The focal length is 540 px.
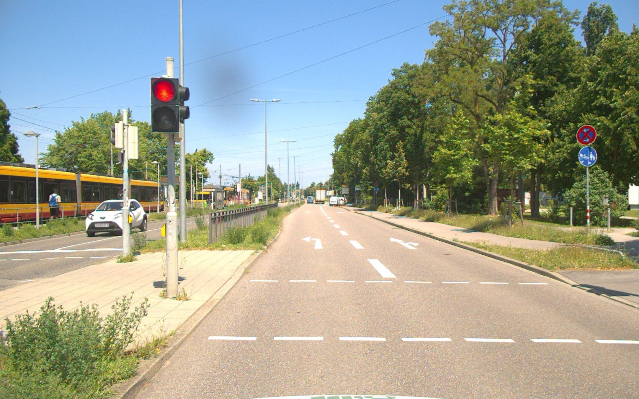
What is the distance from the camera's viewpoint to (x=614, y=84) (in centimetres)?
2919

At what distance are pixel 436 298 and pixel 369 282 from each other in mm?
1589

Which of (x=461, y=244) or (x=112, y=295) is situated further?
(x=461, y=244)

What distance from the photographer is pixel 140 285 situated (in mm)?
8740

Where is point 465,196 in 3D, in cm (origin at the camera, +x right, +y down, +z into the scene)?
(1124, 1, 4300)

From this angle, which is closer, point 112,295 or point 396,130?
point 112,295

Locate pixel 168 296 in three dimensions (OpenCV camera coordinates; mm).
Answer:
(-2249, 1382, 7741)

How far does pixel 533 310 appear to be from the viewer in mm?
7468

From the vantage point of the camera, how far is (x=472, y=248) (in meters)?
16.0

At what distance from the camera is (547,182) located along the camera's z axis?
1269 inches

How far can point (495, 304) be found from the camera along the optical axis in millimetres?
7731

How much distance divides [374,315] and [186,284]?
140 inches

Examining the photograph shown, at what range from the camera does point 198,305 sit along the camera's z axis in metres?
7.39

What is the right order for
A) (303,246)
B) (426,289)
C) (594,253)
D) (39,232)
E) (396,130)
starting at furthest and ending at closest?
(396,130) → (39,232) → (303,246) → (594,253) → (426,289)

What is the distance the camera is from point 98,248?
16895 millimetres

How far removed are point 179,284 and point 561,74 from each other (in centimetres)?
3539

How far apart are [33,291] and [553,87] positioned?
3545cm

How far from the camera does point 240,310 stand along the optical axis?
719cm

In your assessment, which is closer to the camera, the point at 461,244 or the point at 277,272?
the point at 277,272

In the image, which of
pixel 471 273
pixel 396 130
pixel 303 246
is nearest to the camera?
pixel 471 273

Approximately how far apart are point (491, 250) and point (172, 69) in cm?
1028

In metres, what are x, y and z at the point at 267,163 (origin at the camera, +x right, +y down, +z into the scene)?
(-4.49, -2.41, 41.75)

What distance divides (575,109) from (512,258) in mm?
23700
